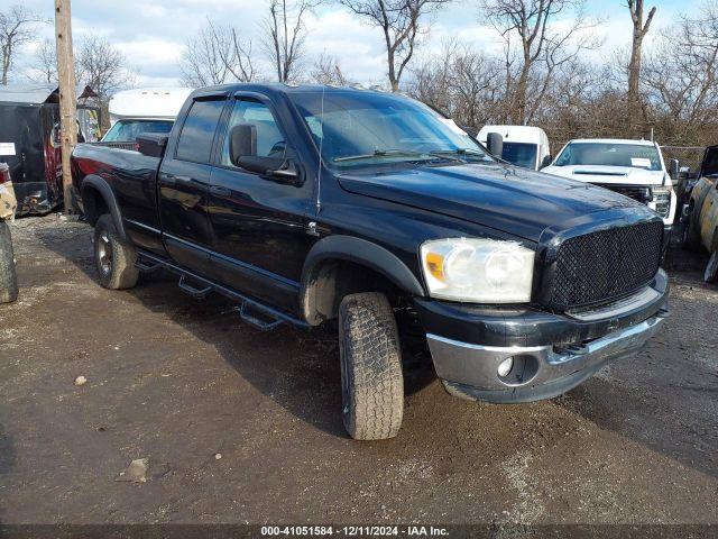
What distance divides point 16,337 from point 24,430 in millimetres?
1812

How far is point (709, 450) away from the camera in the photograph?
3.22 metres

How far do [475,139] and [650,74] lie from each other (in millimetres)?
22386

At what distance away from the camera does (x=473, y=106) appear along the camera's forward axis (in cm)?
2491

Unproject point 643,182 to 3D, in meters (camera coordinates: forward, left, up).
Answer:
(7.64, -3.69, 1.13)

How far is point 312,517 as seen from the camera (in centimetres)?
264

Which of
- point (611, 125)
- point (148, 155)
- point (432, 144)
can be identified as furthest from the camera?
point (611, 125)

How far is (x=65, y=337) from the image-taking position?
16.0 ft

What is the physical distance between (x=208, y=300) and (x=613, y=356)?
4155mm

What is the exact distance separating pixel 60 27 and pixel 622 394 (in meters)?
12.3

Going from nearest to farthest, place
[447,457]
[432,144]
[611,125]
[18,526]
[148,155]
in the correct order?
[18,526]
[447,457]
[432,144]
[148,155]
[611,125]

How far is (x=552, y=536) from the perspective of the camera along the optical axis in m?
2.52

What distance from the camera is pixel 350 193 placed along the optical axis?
3.12m

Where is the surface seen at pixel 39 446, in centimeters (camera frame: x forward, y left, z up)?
(320, 173, -96)

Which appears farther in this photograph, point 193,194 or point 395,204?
point 193,194

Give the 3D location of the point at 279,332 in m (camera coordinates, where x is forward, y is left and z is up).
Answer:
(5.01, 0.67, -0.54)

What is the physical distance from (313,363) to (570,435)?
1868 millimetres

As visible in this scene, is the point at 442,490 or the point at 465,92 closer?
the point at 442,490

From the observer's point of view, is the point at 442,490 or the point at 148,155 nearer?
the point at 442,490

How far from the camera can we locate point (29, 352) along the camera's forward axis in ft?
14.9

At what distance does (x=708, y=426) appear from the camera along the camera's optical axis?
3.49m

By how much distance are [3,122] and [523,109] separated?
18.8m

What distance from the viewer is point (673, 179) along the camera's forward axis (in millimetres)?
9109
